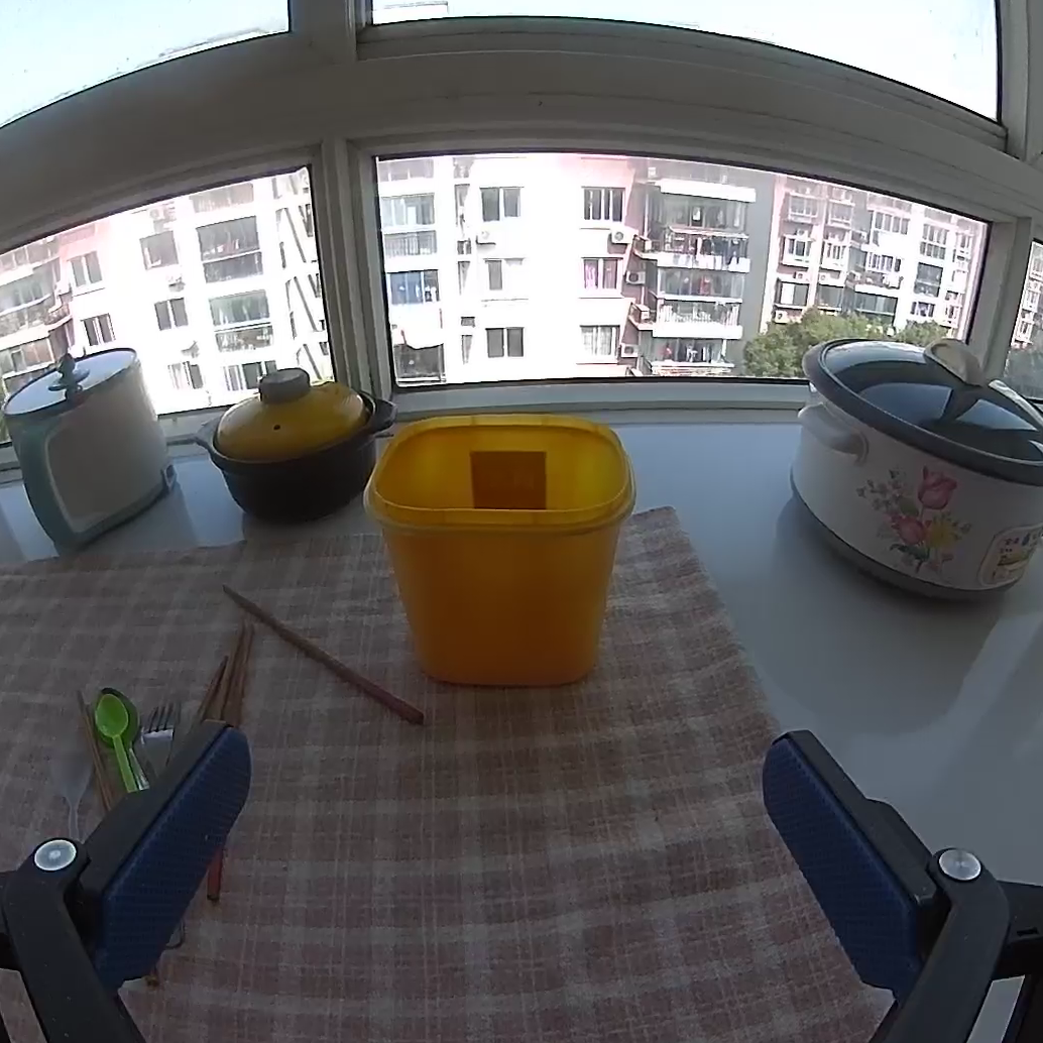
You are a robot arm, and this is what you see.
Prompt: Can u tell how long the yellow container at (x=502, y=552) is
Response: About 18.2cm, I think.

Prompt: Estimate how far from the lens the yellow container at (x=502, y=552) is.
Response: 33.5cm or so.

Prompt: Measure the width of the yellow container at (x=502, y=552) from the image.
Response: Just about 12.8cm.

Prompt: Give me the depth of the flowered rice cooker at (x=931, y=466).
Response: Somewhere near 38.3cm.

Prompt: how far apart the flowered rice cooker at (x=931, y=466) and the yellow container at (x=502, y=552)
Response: Looks like 33.3cm.

